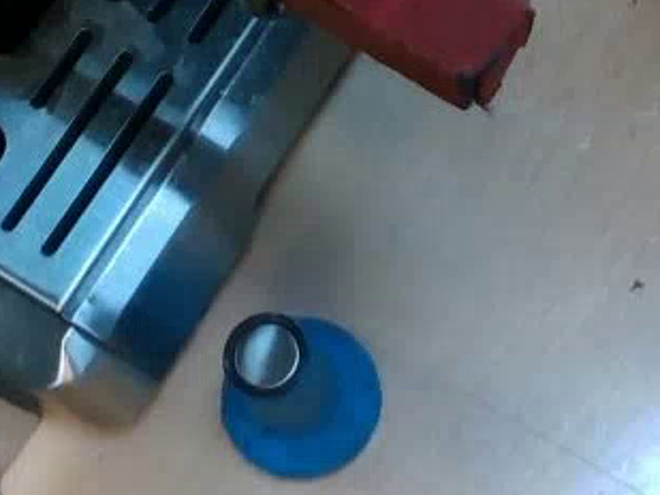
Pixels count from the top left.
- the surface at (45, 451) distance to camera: 0.421 meters.
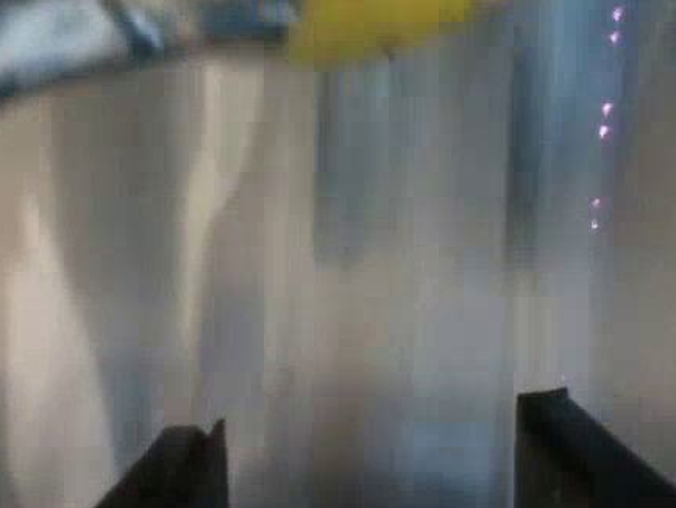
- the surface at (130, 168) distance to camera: 0.165 meters.
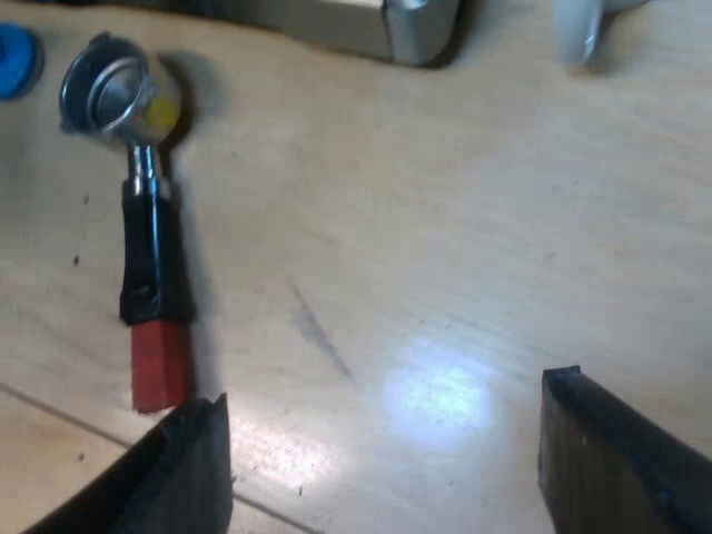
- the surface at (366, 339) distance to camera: 0.343 meters.
